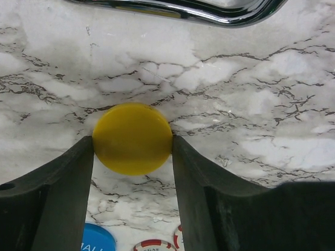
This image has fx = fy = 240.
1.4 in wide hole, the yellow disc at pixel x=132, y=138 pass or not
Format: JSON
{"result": false}
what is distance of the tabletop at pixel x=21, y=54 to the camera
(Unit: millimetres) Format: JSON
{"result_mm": 131}
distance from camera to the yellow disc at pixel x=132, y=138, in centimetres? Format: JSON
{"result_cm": 14.2}
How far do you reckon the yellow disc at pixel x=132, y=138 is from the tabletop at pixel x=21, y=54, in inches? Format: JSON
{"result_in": 3.1}
